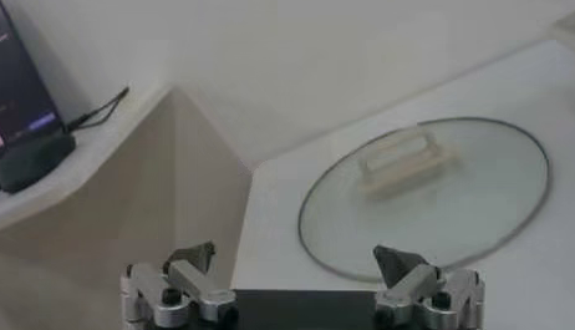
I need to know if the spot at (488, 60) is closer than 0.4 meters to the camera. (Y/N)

N.

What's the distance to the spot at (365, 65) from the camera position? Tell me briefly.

0.652 meters.

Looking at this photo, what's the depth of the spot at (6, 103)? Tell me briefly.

That's 0.641 meters.

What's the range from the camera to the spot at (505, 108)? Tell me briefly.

The depth is 0.519 meters.

